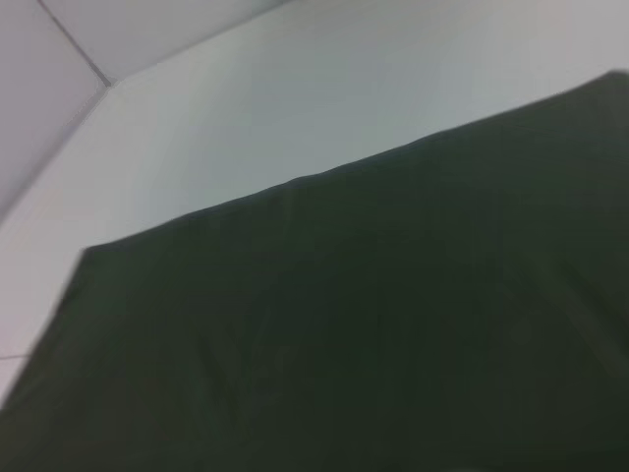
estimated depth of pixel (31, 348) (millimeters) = 552
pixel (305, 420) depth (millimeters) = 340
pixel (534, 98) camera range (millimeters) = 443
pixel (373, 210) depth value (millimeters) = 445
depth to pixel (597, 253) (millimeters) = 321
